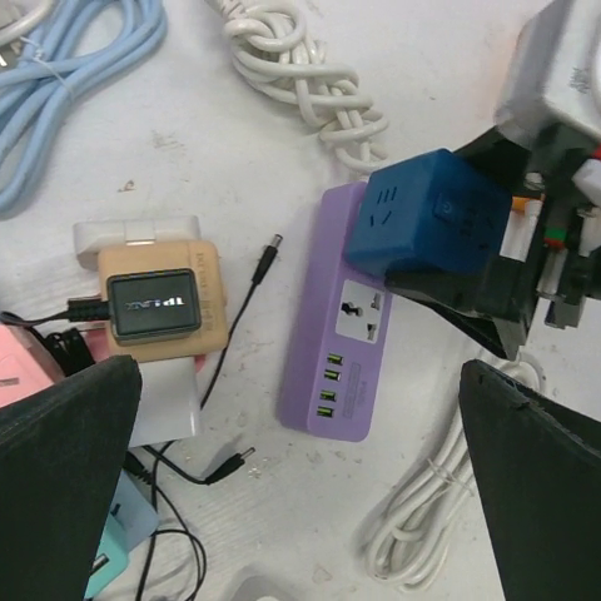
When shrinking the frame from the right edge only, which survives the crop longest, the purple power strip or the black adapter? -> The black adapter.
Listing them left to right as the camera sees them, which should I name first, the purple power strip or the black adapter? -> The black adapter.
